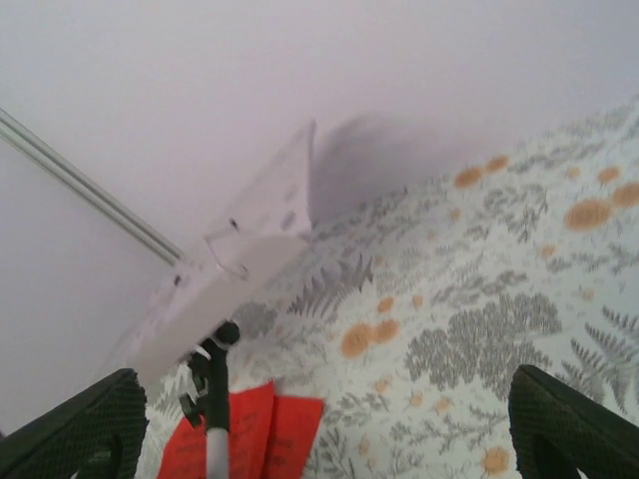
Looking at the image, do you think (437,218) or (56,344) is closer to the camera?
(437,218)

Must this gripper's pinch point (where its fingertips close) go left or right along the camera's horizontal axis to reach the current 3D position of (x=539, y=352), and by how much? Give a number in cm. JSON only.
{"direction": "right", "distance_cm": 18.6}

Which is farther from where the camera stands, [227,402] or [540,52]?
[540,52]

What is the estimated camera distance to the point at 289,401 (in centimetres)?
51.5

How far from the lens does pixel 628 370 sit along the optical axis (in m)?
0.311

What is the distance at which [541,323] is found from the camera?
0.378 metres

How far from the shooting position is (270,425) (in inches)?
19.97

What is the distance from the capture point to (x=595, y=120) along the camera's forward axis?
1.631ft

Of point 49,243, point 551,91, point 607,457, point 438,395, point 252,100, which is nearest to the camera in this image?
point 607,457

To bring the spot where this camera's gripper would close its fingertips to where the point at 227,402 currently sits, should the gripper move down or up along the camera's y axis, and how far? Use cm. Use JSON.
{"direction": "down", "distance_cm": 12.3}

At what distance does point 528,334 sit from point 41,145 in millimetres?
858

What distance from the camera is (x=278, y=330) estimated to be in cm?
62.9

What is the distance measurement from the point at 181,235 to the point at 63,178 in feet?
0.795

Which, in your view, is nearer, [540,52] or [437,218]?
[540,52]

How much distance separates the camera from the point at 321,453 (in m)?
0.438

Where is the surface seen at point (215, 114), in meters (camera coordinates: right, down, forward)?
(-0.158, -0.190, 0.652)

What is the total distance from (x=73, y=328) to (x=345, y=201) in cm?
53.6

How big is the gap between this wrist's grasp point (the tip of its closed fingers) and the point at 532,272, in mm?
383

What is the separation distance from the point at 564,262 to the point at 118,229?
80.7cm

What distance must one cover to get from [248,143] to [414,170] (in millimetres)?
262

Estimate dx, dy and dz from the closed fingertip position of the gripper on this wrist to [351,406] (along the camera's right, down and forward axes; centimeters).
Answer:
(3.2, 14.3, 35.7)

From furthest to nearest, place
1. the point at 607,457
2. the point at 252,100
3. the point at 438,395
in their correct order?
1. the point at 252,100
2. the point at 438,395
3. the point at 607,457

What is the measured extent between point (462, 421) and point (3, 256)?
2.469 feet

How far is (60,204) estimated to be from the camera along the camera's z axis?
2.658ft

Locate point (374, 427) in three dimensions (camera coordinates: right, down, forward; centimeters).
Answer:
(5.5, 18.5, 41.8)

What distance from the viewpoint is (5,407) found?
0.659 metres

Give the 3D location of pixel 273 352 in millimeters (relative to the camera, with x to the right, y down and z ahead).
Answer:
(-65, 160, 602)
